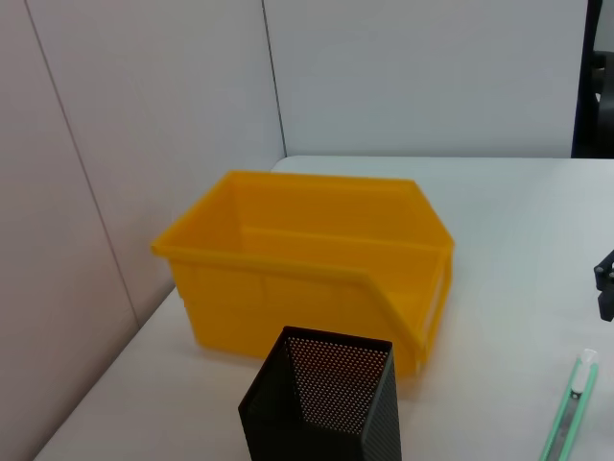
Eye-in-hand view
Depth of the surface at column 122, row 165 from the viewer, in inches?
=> 21.2 in
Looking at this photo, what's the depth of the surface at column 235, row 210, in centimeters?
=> 56.4 cm
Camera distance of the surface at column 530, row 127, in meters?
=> 0.770 m
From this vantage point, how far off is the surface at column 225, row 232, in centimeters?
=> 55.1 cm
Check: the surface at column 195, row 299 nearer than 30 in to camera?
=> Yes
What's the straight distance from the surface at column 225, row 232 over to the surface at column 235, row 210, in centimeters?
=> 2.7 cm
